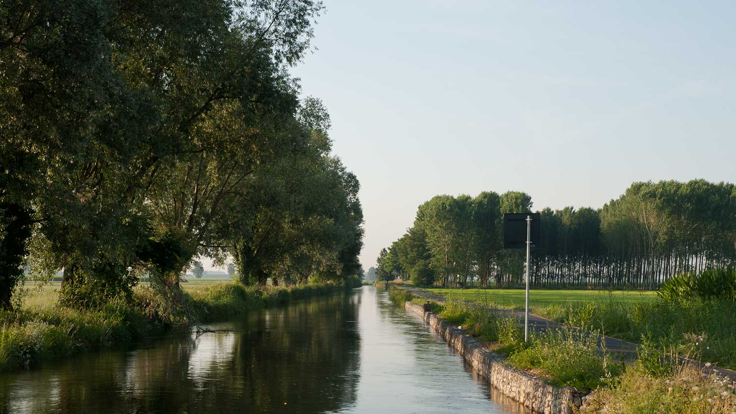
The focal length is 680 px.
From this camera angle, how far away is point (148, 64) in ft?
76.5

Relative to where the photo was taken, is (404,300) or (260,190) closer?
(260,190)

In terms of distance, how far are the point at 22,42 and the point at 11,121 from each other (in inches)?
74.3

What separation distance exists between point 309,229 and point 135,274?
91.5ft

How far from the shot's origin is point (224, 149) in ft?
91.7

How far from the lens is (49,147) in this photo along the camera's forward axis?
54.3 feet

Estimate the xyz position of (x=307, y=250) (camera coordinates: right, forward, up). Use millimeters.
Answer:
(-4750, 54031, -3432)

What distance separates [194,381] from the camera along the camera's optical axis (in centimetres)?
1551

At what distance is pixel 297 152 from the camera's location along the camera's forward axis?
32.4 m

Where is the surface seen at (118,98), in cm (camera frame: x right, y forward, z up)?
(-644, 1761, 279)

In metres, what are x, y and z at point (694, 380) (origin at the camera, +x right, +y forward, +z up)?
(4.50, 9.43, -2.39)

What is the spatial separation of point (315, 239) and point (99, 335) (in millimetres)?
31806

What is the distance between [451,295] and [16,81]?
26.9 m

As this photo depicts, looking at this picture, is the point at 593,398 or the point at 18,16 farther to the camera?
the point at 18,16

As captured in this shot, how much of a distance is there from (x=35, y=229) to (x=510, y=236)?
557 inches

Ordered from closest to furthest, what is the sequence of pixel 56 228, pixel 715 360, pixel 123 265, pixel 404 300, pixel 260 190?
pixel 715 360 < pixel 56 228 < pixel 123 265 < pixel 260 190 < pixel 404 300

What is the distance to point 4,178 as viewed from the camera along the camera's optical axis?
17875mm

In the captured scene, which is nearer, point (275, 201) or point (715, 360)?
point (715, 360)

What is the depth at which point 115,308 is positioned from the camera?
79.8 ft

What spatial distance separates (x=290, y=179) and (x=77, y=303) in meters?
19.5

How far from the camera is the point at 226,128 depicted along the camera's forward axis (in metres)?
27.7

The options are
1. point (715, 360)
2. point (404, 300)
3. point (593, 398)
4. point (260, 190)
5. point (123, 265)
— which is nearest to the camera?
point (593, 398)

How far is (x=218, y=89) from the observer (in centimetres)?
2559
